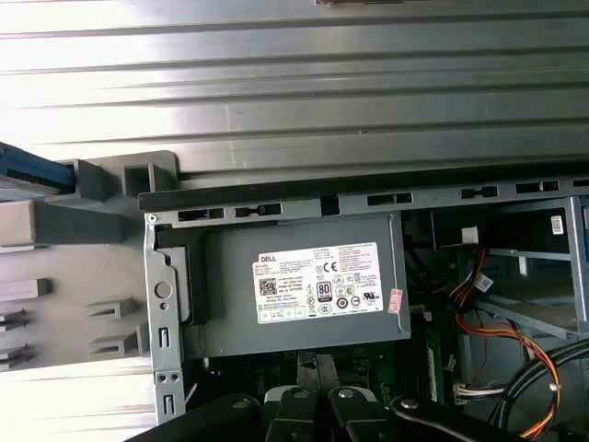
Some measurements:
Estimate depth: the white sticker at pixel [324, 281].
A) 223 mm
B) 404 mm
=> A
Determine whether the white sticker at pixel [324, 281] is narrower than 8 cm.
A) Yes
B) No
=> A
